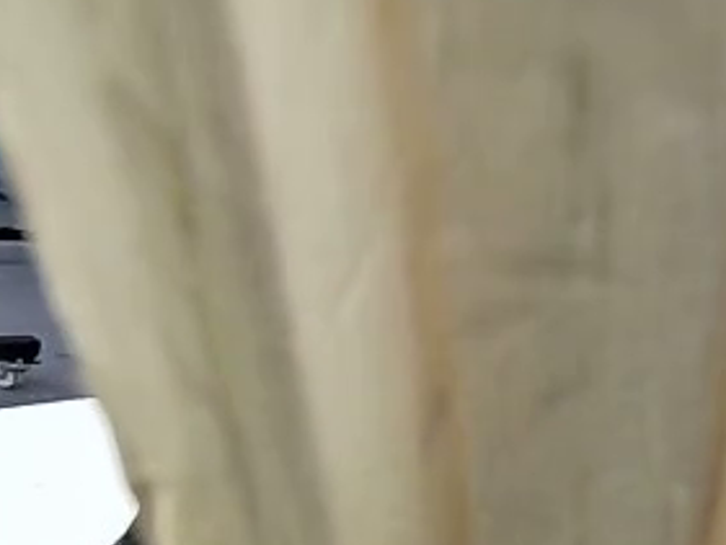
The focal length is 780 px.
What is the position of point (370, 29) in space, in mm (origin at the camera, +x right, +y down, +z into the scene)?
(1, -16, 55)

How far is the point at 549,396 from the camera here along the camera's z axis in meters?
0.057

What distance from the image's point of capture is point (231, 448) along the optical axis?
0.065 meters

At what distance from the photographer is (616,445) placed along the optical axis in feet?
0.188

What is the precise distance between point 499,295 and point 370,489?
0.065 feet

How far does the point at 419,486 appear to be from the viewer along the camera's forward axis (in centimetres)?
6.2

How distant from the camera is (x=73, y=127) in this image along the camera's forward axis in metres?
0.062

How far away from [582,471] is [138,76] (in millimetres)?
43

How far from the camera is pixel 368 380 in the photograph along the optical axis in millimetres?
60

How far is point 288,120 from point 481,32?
0.015 metres

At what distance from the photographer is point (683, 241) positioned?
53mm

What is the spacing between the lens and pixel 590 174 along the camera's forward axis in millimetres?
53

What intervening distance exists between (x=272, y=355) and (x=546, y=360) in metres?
0.021

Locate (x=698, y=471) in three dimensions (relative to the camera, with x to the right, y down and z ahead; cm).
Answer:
(2.6, 1.6, 5.7)

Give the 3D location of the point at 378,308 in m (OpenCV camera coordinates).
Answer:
(0.001, 0.003, 0.059)

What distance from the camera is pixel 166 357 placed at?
6.4 cm
